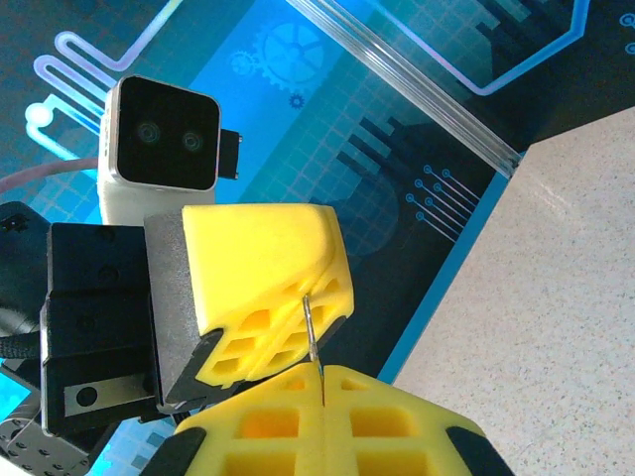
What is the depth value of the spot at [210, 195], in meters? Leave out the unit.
0.173
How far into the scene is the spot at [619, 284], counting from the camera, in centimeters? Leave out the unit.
41.7
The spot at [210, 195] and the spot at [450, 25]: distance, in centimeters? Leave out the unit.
64.2
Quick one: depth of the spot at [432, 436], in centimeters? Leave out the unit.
6.1
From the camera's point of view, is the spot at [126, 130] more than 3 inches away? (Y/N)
Y
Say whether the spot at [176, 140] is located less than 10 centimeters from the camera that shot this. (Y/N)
N
